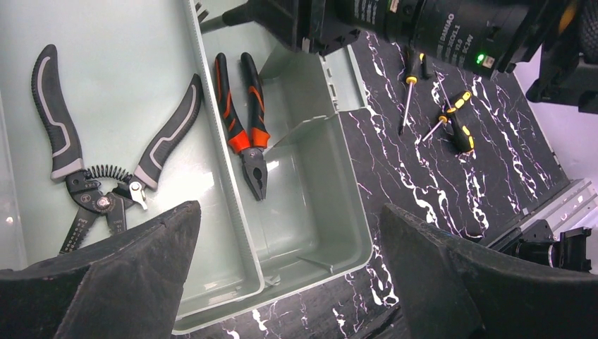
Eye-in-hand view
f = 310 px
fingertips to the toolbox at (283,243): 25.5 cm
the pliers at (98,204) distance (gripper tips): 15.3 cm
